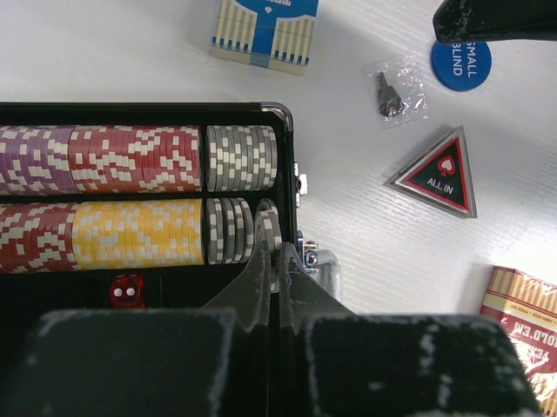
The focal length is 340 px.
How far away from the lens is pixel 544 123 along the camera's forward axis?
271mm

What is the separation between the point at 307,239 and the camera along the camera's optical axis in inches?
9.52

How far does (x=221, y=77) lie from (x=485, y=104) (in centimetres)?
20.4

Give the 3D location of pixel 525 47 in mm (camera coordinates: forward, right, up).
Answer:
(270, 196, 132)

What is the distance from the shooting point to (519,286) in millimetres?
241

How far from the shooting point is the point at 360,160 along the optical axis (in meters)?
0.249

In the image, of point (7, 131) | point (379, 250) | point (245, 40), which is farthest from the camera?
point (379, 250)

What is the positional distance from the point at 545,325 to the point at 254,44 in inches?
11.15

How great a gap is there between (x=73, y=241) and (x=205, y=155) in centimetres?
8.6

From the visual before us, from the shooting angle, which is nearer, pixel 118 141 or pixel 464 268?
pixel 118 141

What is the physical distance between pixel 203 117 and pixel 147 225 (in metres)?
0.072

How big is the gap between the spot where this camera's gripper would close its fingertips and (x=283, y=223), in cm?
5.5

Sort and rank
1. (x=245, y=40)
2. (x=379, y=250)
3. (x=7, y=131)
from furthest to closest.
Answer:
(x=379, y=250) → (x=245, y=40) → (x=7, y=131)

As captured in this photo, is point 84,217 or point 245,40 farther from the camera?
point 245,40

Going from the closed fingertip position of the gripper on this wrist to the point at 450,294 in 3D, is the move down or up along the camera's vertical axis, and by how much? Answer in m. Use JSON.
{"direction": "down", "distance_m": 0.045}

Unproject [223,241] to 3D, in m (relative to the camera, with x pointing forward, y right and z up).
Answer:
(0.190, -0.033, -0.017)

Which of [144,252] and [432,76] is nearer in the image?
[144,252]

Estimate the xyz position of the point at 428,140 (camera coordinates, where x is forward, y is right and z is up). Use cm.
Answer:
(25.7, 11.2, 5.4)

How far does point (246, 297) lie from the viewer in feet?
0.285

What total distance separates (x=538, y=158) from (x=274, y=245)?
251 mm

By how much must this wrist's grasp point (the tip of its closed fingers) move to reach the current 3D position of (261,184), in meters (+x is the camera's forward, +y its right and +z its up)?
(0.051, -0.010, 0.033)

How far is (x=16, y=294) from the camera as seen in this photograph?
205 mm

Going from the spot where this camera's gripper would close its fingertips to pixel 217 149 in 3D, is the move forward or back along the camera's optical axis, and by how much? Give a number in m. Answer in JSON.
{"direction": "forward", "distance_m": 0.040}

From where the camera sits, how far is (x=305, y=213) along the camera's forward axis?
24.2cm

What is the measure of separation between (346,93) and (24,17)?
8.73 inches

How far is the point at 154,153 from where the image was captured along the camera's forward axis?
184mm

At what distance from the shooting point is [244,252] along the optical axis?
195 millimetres
